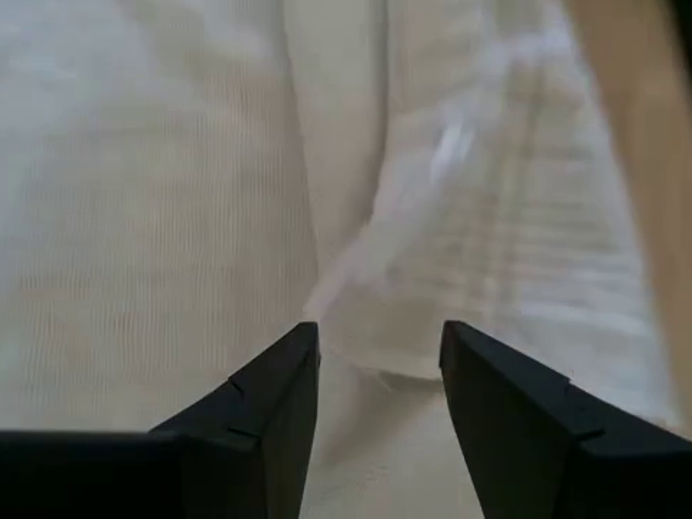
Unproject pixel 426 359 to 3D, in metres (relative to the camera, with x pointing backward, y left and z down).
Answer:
(-0.185, -0.031, 0.040)

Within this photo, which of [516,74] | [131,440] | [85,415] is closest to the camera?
[131,440]

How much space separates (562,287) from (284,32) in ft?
0.54

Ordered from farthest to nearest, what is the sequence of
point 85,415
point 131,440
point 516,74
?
point 516,74, point 85,415, point 131,440

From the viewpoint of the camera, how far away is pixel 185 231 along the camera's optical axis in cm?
19.3

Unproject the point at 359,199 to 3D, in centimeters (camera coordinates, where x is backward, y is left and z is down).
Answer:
(-19.9, -0.5, -2.5)

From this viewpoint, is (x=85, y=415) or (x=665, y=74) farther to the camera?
(x=665, y=74)

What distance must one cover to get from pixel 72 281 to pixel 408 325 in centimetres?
13.8

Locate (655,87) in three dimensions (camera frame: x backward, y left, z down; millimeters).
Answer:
(-215, -139, -77)

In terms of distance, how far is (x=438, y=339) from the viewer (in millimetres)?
187

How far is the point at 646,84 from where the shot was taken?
0.21 metres

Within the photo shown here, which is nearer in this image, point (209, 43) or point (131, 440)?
point (131, 440)

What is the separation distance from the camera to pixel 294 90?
0.680 feet

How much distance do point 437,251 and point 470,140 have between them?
0.166 ft

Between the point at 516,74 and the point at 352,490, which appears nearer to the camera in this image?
the point at 352,490

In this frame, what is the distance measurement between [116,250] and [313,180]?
88 mm

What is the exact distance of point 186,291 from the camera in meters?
0.19

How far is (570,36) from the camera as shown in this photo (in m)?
0.22

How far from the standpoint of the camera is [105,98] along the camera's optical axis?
20.2cm

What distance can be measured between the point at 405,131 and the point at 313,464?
0.14 m

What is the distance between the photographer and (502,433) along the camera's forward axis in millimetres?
75

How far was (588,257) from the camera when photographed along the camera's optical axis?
199mm
